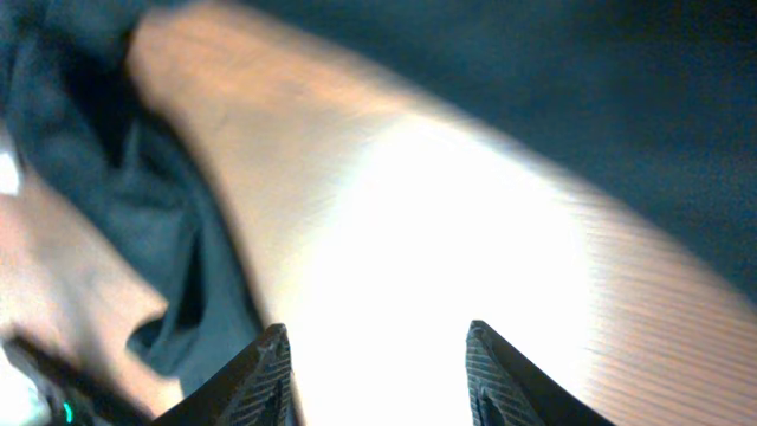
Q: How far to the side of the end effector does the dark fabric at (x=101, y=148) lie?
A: Left: 0.197 metres.
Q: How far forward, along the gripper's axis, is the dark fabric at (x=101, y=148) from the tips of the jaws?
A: Approximately 0.192 metres.
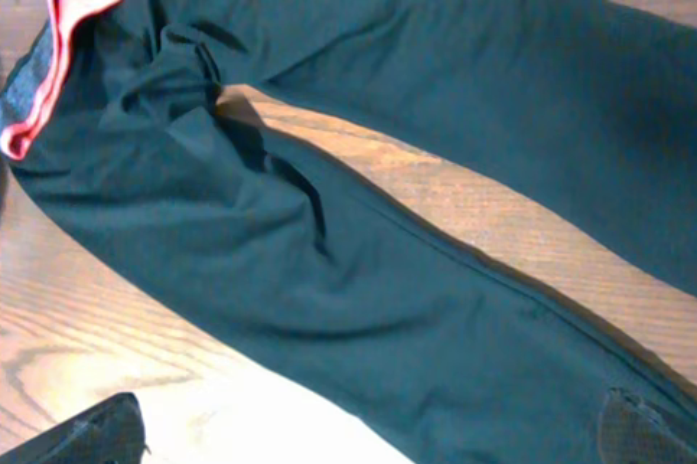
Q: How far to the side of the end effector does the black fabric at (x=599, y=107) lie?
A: Right: 0.144 metres.
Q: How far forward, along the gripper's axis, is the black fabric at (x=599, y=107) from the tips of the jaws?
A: Approximately 0.233 metres.
